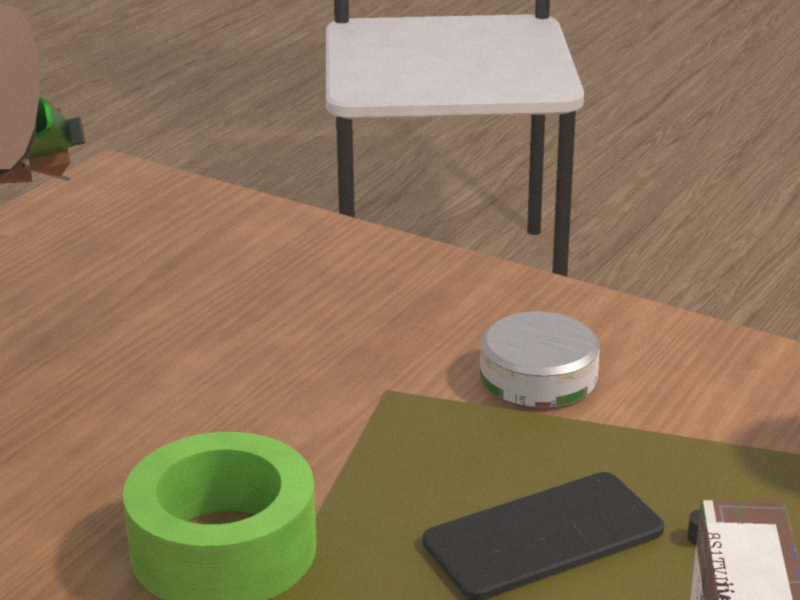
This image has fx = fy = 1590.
In terms of distance to the camera, which is greater: the can at 539,360 or the surface at 291,111? the surface at 291,111
Compute the norm of the vector from the phone at 541,535 to the surface at 252,562. 18 centimeters
Farther one, the surface at 603,284 or the phone at 541,535? the surface at 603,284
What depth does the camera see the surface at 252,562 at? 93 centimeters
Report the depth value at the surface at 387,151. 359 centimeters
I'm trying to figure out if the surface at 738,527 or the surface at 535,322 is closer to the camera. Which? the surface at 738,527
how far away is the surface at 291,111 from the can at 539,360 275 centimeters
